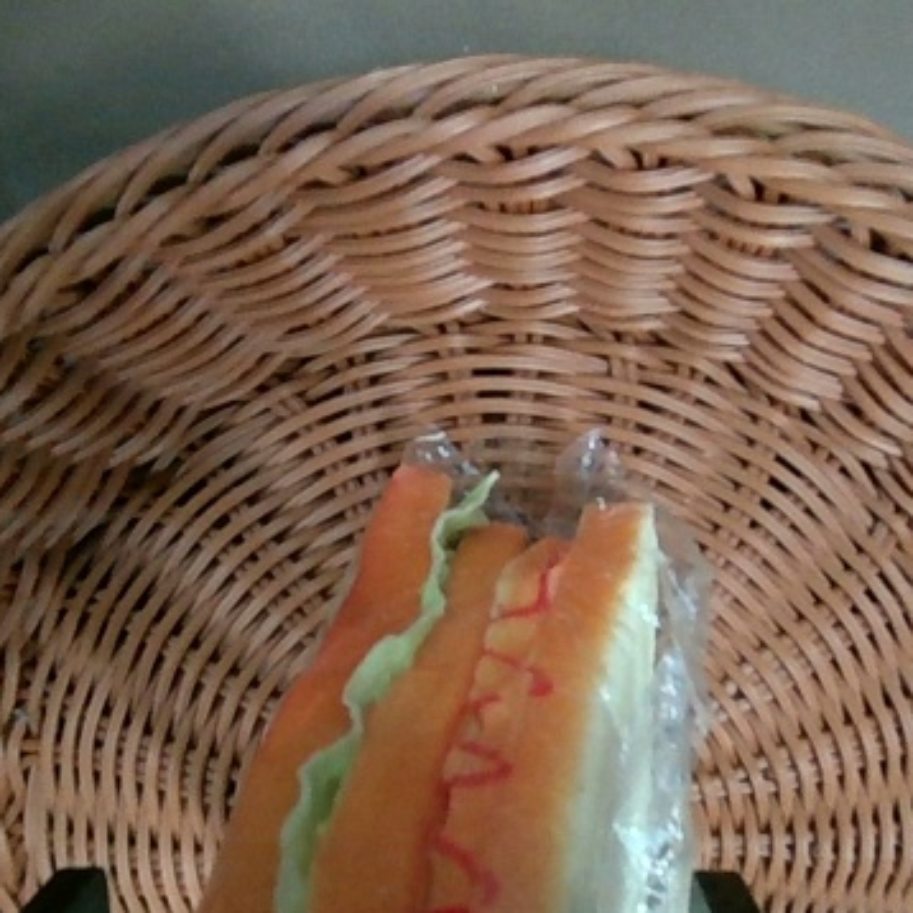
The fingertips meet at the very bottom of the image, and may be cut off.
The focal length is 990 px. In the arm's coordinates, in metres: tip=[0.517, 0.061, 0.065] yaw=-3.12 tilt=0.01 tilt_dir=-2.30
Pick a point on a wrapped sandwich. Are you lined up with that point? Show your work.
Wrapped sandwich: pixel (452, 840)
Spot straight below the gripper: (407, 888)
Gap right in the image ≈ 0.009 m
Gap up in the image ≈ 0.029 m
Image right, in the arm's axes = (cos(yaw), sin(yaw)) = (cos(-3.12), sin(-3.12)) = (-1.000, -0.022)
Image up, in the arm's axes = (-sin(yaw), cos(yaw)) = (0.022, -1.000)
Move = gap right * image right + gap up * image up = 0.009 * (-1.000, -0.022) + 0.029 * (0.022, -1.000) = (-0.008, -0.029) m
Goal = tip + move = (0.517, 0.061) + (-0.008, -0.029) = (0.509, 0.032) m
Length of the move = sqrt((-0.008)^2 + (-0.029)^2) = 0.030 m
Lined up (within 0.02 m)? 0.030 >= 0.02, so no
